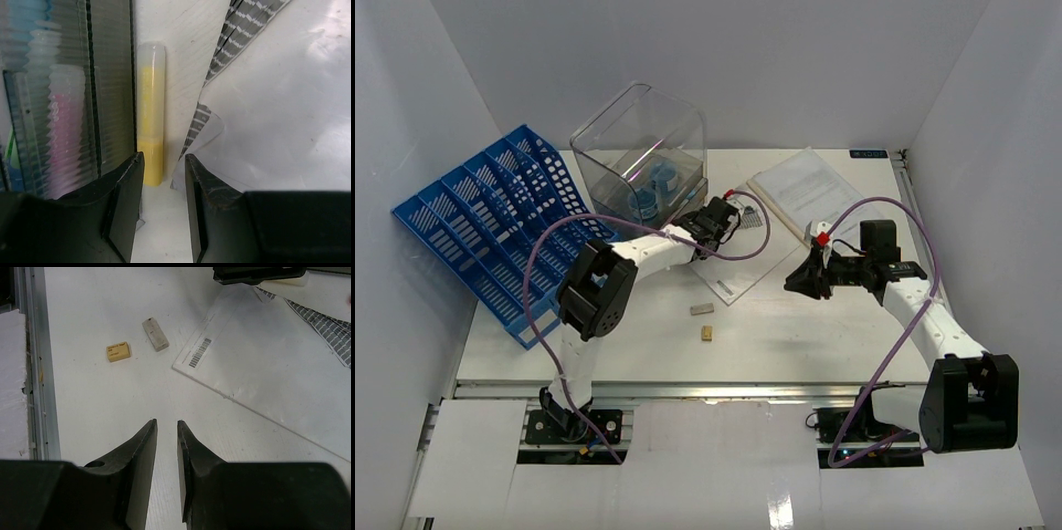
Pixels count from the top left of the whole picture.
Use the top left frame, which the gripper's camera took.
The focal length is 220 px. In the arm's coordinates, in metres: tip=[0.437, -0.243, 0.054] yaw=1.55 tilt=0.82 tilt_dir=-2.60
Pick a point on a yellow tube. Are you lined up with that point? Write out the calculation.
Yellow tube: pixel (151, 109)
Spot straight below the gripper: (184, 146)
Gap right in the picture ≈ -0.018 m
Gap up in the picture ≈ 0.032 m
Picture right, in the arm's axes = (cos(yaw), sin(yaw)) = (cos(1.55), sin(1.55)) = (0.021, 1.000)
Picture up, in the arm's axes = (-sin(yaw), cos(yaw)) = (-1.000, 0.021)
Move = gap right × picture right + gap up × picture up = -0.018 × (0.021, 1.000) + 0.032 × (-1.000, 0.021) = (-0.032, -0.017) m
Goal = tip + move = (0.437, -0.243) + (-0.032, -0.017) = (0.405, -0.260) m
Distance to move = √((-0.032)² + (-0.017)²) = 0.036 m
Lined up (within 0.02 m)? 0.036 ≥ 0.02, so no
